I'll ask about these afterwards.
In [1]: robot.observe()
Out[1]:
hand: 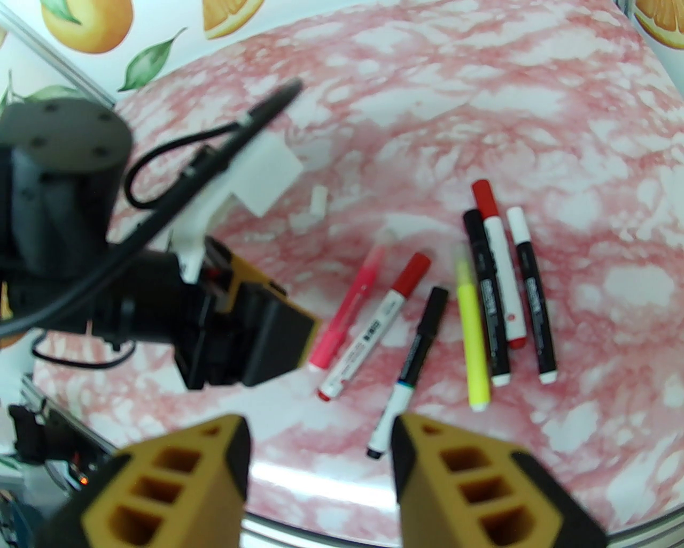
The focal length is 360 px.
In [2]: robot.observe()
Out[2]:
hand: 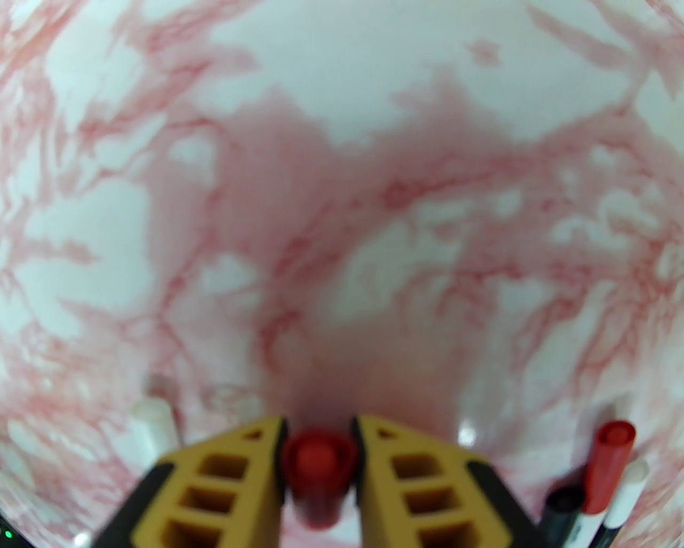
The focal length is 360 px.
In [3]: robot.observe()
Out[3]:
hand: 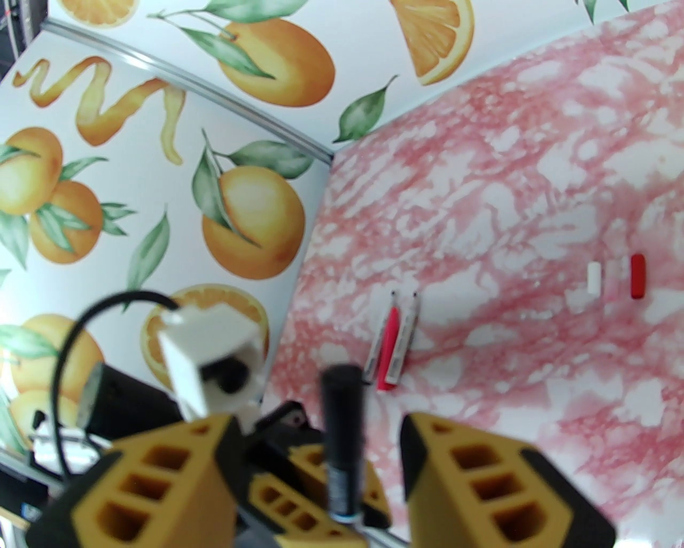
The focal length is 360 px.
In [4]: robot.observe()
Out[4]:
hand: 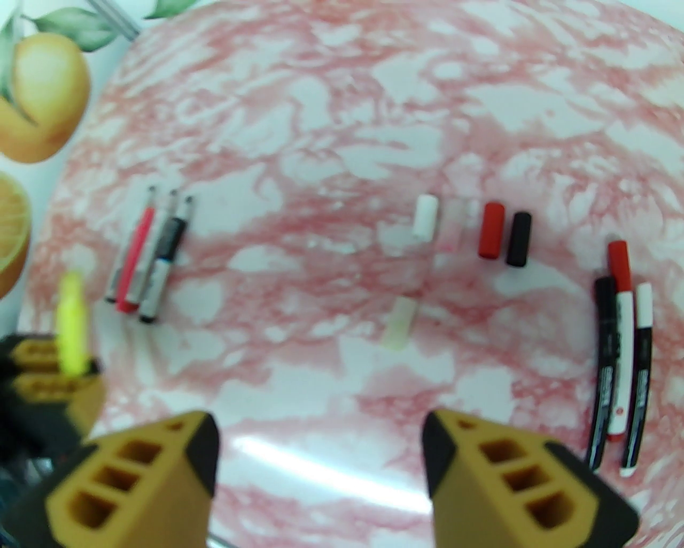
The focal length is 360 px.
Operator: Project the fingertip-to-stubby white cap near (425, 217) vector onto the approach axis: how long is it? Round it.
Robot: 17 centimeters.
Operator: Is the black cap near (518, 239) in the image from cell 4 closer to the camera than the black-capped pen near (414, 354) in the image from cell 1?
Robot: Yes.
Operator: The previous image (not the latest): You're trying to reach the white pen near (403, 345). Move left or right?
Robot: Right.
